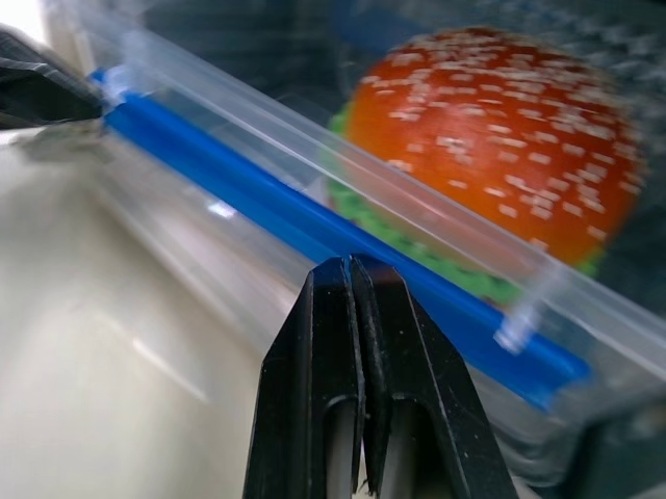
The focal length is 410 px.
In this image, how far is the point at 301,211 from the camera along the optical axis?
105mm

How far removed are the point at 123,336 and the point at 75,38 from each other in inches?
4.51

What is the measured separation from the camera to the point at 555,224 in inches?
3.98

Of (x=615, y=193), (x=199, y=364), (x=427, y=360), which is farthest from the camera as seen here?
(x=199, y=364)

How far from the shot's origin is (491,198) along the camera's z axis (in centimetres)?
10.1

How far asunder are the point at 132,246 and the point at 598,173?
19.8 cm

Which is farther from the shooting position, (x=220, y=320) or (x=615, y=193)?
(x=220, y=320)

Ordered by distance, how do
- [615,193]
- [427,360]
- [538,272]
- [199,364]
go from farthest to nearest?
[199,364] > [615,193] > [538,272] > [427,360]

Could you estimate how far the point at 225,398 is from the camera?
0.161 metres

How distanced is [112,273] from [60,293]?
2.3 centimetres

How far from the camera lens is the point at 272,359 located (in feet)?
0.214

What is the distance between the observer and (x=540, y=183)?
0.102 m

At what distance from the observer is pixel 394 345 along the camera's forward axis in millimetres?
64

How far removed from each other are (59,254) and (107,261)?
22 millimetres

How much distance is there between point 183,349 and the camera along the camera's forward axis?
173mm

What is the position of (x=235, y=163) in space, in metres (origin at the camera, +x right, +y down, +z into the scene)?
(-0.025, -0.023, 0.112)

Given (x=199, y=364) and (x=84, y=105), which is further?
(x=199, y=364)

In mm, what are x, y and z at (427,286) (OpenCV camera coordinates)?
(22, 8, 90)

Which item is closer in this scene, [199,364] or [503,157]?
[503,157]

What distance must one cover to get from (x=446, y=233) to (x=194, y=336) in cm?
12.5

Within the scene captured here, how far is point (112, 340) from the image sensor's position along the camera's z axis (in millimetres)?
169

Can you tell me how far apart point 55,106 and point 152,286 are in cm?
8.8

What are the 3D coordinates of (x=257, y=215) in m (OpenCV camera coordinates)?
(-0.020, -0.009, 0.114)
